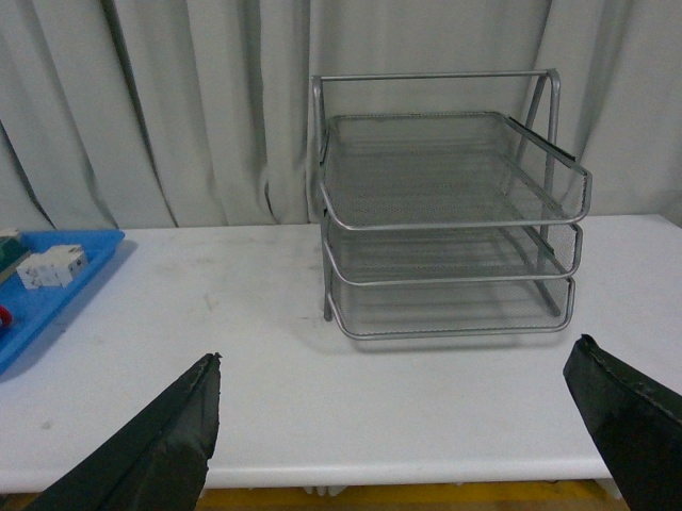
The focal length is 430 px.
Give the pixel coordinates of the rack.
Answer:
[448,223]

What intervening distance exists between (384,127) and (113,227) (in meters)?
0.513

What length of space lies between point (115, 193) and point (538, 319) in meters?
0.685

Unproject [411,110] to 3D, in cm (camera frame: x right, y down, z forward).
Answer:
(11.5, -24.7, 69.5)

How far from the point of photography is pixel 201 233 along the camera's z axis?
2.416 ft

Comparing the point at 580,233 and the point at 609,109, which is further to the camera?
the point at 609,109

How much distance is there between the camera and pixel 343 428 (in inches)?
15.64

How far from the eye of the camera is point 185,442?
0.080 meters

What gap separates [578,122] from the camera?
64.9 centimetres

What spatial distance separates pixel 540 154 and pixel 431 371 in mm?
283

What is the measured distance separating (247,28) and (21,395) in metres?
0.529

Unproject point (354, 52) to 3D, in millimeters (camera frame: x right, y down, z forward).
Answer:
(19, -309, 627)

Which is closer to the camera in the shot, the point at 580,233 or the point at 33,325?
the point at 580,233

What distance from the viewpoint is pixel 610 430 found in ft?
0.281

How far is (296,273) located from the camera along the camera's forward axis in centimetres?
62.5

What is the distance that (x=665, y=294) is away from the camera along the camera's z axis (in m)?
0.562

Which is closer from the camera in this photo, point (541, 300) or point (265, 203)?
point (541, 300)

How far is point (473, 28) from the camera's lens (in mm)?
626
